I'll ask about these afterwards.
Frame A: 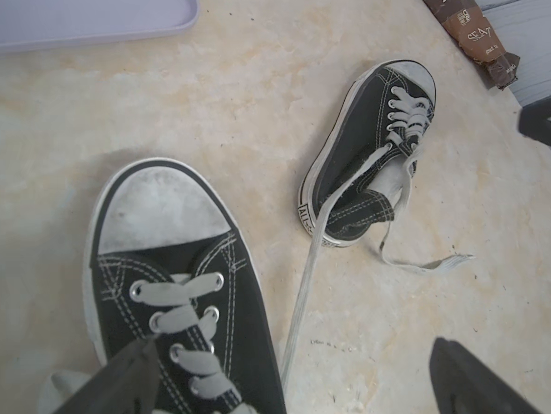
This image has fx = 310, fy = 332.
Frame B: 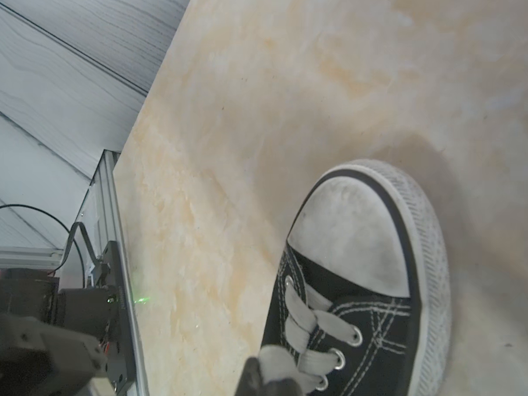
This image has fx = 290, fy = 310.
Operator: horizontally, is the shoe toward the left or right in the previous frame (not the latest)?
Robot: left
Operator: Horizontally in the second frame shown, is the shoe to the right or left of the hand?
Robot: right
